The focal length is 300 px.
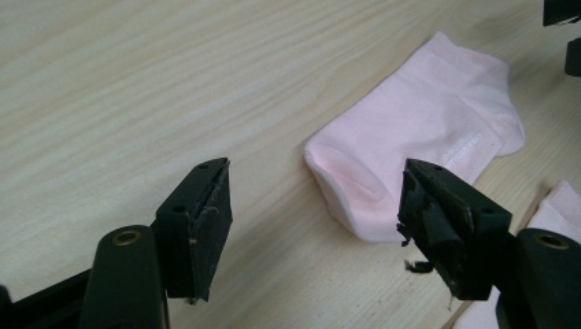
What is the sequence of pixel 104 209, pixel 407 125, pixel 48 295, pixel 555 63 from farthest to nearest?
pixel 555 63 > pixel 407 125 > pixel 104 209 > pixel 48 295

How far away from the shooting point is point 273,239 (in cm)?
14.3

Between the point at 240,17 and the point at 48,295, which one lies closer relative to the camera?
the point at 48,295

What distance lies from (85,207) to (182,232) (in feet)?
0.29

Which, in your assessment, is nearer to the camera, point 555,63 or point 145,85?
point 145,85

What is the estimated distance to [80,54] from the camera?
155 millimetres

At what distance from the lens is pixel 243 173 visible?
0.15 meters

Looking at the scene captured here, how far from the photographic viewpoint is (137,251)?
0.06m

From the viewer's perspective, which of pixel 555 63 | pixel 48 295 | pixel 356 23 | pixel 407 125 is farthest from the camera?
pixel 555 63

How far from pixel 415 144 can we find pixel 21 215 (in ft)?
0.66

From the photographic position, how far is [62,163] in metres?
0.13

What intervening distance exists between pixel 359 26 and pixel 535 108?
146 mm

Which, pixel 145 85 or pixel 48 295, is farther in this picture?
pixel 145 85

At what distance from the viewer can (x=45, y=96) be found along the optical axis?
143 millimetres

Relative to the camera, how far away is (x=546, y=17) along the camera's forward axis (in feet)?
0.63

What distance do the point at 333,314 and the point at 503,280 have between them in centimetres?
8.7

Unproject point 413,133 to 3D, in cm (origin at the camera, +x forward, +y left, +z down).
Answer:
(18.5, -7.6, -1.9)

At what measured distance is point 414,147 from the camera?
0.18 metres

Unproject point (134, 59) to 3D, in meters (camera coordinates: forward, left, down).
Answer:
(0.161, 0.085, -0.057)

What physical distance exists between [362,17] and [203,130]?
14.5 cm

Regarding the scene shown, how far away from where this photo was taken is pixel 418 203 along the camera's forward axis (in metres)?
0.09

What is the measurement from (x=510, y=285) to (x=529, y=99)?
0.22 meters

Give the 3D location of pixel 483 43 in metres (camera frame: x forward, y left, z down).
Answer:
(0.235, -0.153, -0.097)
